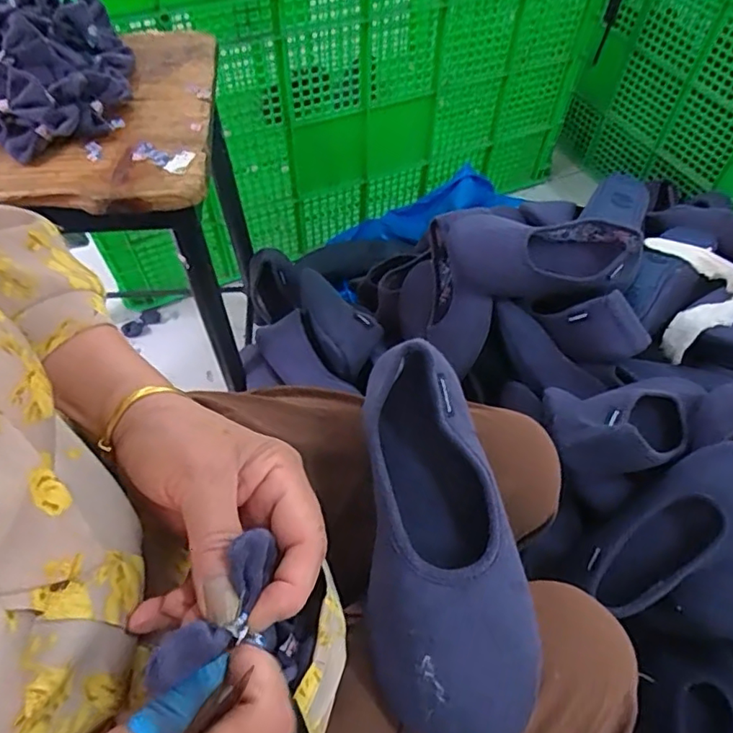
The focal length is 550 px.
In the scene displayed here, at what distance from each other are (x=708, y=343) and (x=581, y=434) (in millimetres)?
269

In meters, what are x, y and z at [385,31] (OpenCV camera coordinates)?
(0.032, -0.542, 0.900)

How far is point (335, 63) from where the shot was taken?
911 mm

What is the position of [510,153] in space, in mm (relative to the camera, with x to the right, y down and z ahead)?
(330, -486, 1256)

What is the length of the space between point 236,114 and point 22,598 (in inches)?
34.34

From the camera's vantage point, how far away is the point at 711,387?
62.1 cm

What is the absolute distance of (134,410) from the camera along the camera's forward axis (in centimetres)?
27.5

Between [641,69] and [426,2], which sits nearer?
[426,2]

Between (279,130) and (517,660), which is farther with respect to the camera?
(279,130)

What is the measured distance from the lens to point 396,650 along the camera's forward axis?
0.309 meters

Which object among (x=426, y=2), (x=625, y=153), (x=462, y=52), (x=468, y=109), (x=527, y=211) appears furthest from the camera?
(x=625, y=153)

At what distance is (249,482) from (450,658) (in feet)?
0.487

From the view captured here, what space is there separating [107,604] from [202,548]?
4.5cm

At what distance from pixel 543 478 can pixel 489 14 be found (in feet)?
2.751

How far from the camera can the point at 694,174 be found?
1.153 metres

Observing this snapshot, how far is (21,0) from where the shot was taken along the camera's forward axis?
0.567m

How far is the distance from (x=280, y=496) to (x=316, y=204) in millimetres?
971

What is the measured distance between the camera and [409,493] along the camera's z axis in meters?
0.373

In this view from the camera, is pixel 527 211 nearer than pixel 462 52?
Yes

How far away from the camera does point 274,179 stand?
40.34 inches

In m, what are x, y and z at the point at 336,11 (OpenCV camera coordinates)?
(-0.044, -0.541, 0.849)

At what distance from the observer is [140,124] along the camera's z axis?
56.4 centimetres

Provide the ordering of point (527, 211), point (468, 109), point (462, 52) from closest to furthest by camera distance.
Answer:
point (527, 211) → point (462, 52) → point (468, 109)
